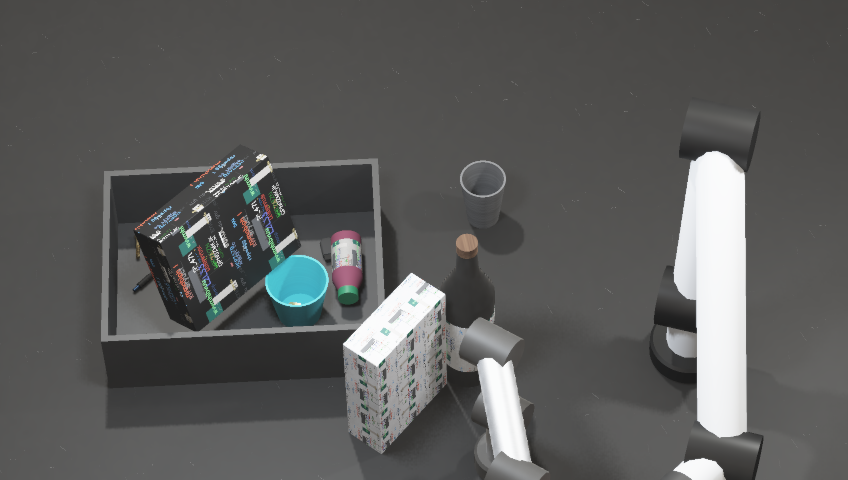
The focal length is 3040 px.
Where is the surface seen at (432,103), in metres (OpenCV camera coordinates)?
(0.013, -0.209, 4.658)

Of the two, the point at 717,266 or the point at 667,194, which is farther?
the point at 667,194

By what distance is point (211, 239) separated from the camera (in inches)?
168.21

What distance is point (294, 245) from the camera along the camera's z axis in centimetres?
439.0

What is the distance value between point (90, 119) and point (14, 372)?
18.44 inches

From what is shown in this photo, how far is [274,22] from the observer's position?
475.8 centimetres

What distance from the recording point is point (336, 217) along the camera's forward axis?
4.530m

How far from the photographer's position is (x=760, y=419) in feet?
14.153

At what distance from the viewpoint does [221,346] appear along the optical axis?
4.289 m

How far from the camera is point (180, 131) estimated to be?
182.45 inches

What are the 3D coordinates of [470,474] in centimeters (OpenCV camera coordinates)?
(6.5, 32.9, 426.8)

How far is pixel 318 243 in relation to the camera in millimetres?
4503

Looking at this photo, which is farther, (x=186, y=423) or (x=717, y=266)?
(x=186, y=423)

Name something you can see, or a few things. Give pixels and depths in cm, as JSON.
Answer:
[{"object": "bottle", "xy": [465, 307], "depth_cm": 419.8}]

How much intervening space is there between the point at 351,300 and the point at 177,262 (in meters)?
0.300

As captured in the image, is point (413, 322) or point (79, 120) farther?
point (79, 120)

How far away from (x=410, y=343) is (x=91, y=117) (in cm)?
76.6

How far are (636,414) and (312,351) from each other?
46.8 centimetres
